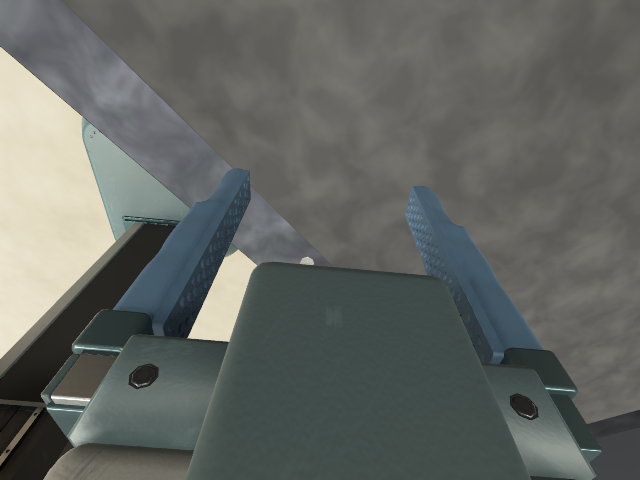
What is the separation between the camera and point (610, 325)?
0.469m

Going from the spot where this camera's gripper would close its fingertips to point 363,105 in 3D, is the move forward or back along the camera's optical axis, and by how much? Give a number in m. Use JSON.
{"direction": "forward", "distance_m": 0.145}

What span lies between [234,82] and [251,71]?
2.0 cm

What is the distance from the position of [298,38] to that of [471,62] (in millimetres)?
155

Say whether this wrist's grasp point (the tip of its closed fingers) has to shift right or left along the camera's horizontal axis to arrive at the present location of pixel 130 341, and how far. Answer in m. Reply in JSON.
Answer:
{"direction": "left", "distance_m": 0.041}

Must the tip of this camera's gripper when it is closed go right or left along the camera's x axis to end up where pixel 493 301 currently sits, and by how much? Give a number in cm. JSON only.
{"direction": "right", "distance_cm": 4.6}

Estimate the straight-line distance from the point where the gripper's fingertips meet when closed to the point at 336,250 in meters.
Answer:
0.246

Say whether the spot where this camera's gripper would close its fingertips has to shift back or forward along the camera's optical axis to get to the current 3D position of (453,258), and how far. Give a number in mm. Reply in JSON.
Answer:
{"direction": "back", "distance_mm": 54}

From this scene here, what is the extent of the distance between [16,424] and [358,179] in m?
0.732

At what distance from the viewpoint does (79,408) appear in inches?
2.41

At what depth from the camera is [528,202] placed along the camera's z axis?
36.4 centimetres

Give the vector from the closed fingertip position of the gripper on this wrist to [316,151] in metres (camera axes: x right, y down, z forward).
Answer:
(-0.009, -0.068, 0.172)

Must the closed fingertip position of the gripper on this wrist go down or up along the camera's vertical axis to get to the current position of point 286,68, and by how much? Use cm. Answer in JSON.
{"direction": "up", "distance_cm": 13.2}

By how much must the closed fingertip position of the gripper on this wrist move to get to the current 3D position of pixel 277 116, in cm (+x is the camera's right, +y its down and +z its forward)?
(-4.7, -9.8, 15.4)

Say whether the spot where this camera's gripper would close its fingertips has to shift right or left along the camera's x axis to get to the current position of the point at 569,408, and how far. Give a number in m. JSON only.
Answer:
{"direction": "right", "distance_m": 0.049}

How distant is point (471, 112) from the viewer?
31.2 centimetres

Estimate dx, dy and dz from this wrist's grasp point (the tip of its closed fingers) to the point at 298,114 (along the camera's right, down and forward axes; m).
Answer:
(-0.026, -0.099, 0.152)

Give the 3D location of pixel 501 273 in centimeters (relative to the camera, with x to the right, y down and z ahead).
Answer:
(23.6, 4.4, 42.2)

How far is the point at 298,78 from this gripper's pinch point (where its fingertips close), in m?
0.185

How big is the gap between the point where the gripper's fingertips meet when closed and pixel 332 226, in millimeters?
223
